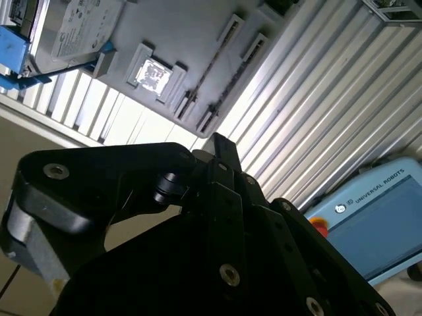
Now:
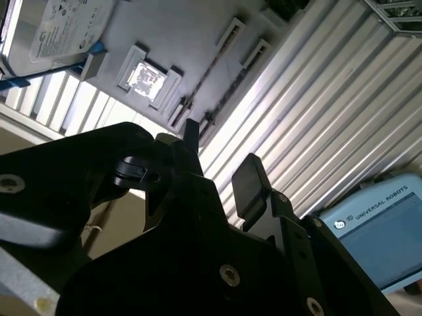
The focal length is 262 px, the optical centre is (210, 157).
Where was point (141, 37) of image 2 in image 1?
[147, 36]
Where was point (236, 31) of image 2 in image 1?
[235, 26]
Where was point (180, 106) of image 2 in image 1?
[186, 99]
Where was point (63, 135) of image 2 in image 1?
[77, 131]
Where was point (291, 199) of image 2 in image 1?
[293, 186]
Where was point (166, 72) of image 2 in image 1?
[171, 68]
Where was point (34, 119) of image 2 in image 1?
[49, 116]
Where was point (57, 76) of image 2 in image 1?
[70, 75]
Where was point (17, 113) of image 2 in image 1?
[34, 111]
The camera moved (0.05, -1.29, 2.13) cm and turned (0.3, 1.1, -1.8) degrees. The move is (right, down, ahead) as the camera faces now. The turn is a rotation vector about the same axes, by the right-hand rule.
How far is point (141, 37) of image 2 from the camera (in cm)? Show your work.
In image 1: (147, 36)
Lens distortion: small
Without the rotation = (147, 36) rotated by (-0.3, -1.1, 1.8) degrees = (146, 35)
Parallax in x = 146 − 141 = 5 px, too small to triangulate
Estimated depth ≈ 29.3 cm
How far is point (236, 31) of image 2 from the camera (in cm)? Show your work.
In image 1: (235, 26)
Lens distortion: small
Without the rotation = (235, 26) rotated by (-0.3, -1.1, 1.8) degrees = (234, 29)
Parallax in x = 234 − 236 = -2 px, too small to triangulate
Estimated depth ≈ 27.3 cm
